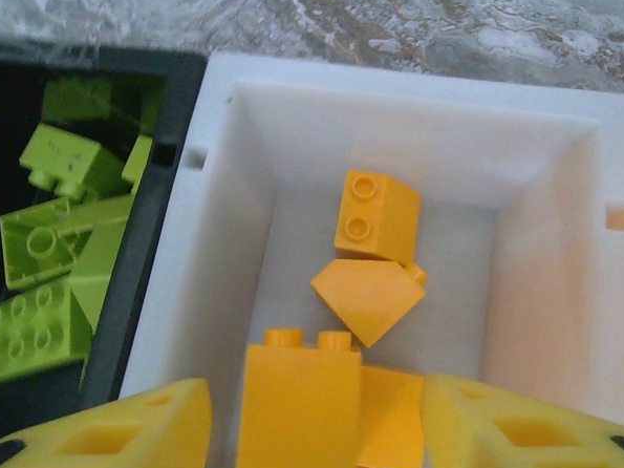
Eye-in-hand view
The surface at 140,282 lies at roughly 10.9 cm from the camera.
The z-distance from the camera to the surface at 319,305 is 17.7 cm.
From the lens, the white bin located at 237,198 is about 13.6 cm away.
A string stretched from the surface at 587,136 to the white bin located at 237,198 would measure 10.4 cm.
